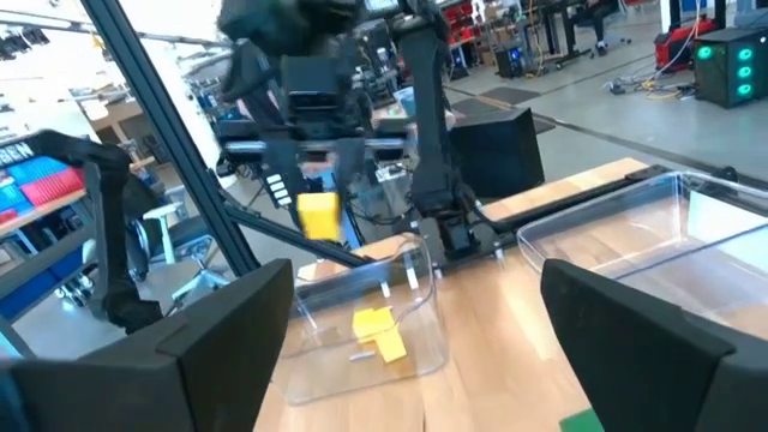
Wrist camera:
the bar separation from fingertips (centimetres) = 23.3
